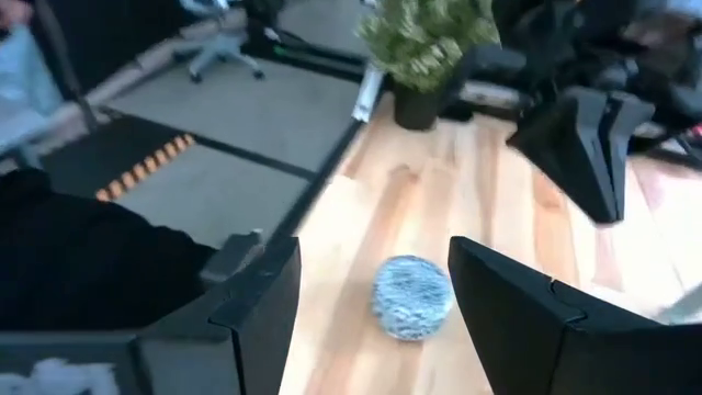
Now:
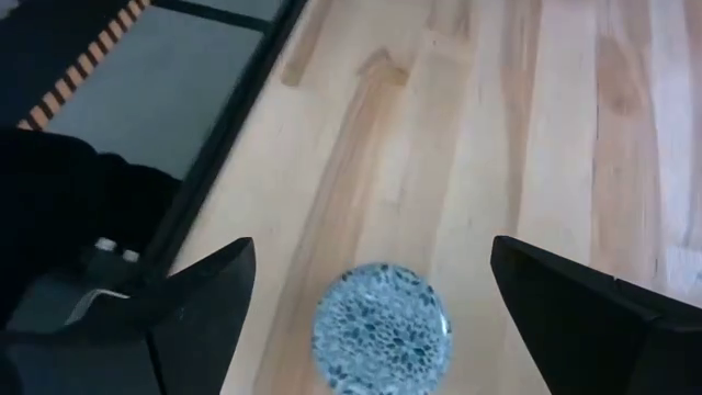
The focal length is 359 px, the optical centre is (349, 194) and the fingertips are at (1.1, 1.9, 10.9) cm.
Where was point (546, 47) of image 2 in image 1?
[502, 173]
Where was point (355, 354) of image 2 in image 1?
[400, 293]
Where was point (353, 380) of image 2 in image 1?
[400, 305]
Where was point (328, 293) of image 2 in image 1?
[383, 265]
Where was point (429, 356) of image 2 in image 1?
[440, 298]
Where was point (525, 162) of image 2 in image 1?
[493, 230]
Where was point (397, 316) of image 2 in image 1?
[423, 277]
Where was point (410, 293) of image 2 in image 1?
[429, 269]
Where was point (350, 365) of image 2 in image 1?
[397, 298]
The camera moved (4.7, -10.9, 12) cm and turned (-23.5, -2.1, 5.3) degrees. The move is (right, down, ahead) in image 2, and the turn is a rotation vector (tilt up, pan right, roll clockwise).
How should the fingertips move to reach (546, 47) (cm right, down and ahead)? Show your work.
In image 1: (502, 173)
Lens distortion: small
Corrected for the turn = (502, 173) rotated by (23.5, 2.1, -5.3) degrees = (529, -7)
Disparity in y = -7 - 47 = -54 px
Pixels from centre = -7 - 194 = -201 px
Depth = (focal length * move down - pixels from centre * move ahead) / disparity = (359 * (-10.9) - (-201) * 12) / (-54) = (-3913.1 - (-2412)) / (-54) = -1501.1 / (-54) = 27.8 cm
Right of the camera ≈ 15.5 cm
Down from the camera ≈ -11.5 cm
Offset = (right, down, depth) - fingertips = (15.5, -11.5, 27.8) - (1.1, 1.9, 10.9) = (14.4, -13.4, 16.9) cm
Between the fingers? no
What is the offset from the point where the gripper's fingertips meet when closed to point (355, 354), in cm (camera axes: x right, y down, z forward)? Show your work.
In image 1: (400, 293)
Lens distortion: small
Corrected for the turn = (400, 293) rotated by (23.5, 2.1, -5.3) degrees = (414, 138)
Disparity in y = 138 - 354 = -216 px
Pixels from centre = 138 - 194 = -56 px
Depth = (focal length * move down - pixels from centre * move ahead) / disparity = (359 * (-10.9) - (-56) * 12) / (-216) = (-3913.1 - (-672)) / (-216) = -3241.1 / (-216) = 15.0 cm
Right of the camera = (x - centre x) * depth / focal length = (355 - 349) * 15.0 / 359 = 0.3 cm
Down from the camera = (y - centre y) * depth / focal length = (354 - 194) * 15.0 / 359 = 6.7 cm
Offset = (right, down, depth) - fingertips = (0.3, 6.7, 15.0) - (1.1, 1.9, 10.9) = (-0.8, 4.8, 4.1) cm
Between the fingers? no
